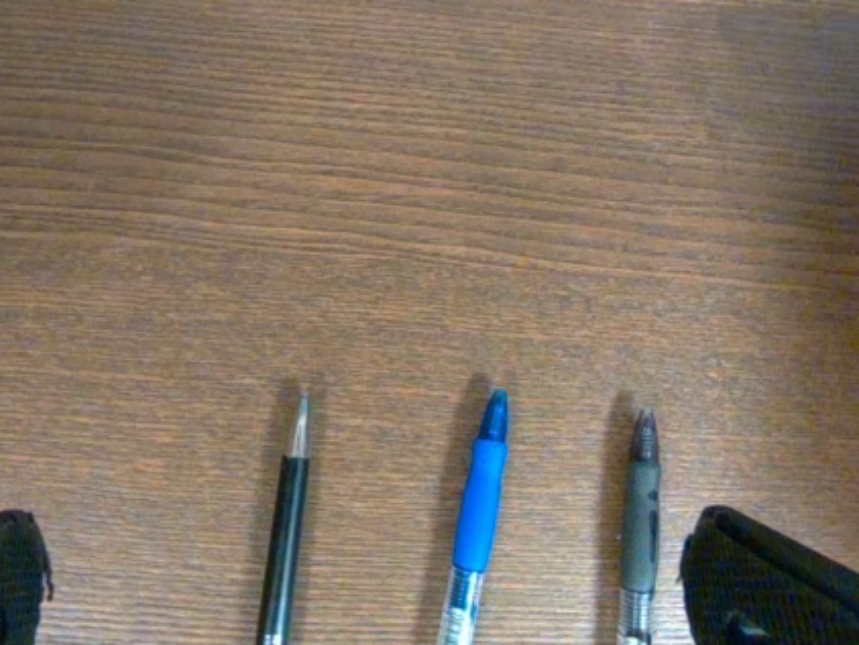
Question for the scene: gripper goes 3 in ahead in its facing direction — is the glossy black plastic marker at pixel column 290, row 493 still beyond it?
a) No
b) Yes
b) Yes

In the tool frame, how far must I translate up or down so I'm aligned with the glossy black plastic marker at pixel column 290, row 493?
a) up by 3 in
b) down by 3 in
b) down by 3 in

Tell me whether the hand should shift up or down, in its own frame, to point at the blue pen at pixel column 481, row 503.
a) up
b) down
b) down

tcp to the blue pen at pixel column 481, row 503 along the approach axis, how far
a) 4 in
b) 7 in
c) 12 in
a) 4 in

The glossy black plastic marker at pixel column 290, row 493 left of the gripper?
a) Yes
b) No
a) Yes

